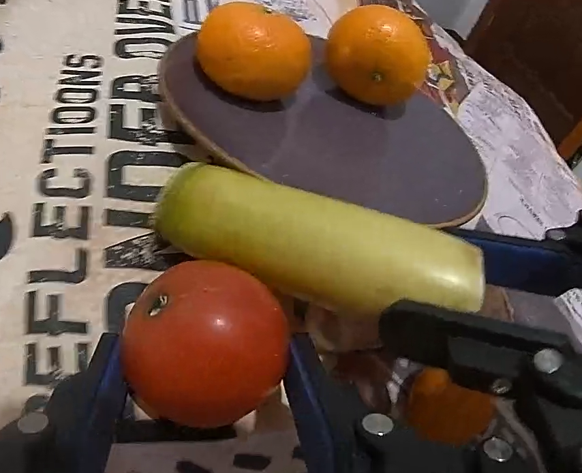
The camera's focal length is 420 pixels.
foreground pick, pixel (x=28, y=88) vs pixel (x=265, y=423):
pixel (x=265, y=423)
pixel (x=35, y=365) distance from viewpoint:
0.11 m
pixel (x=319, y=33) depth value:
0.31 m
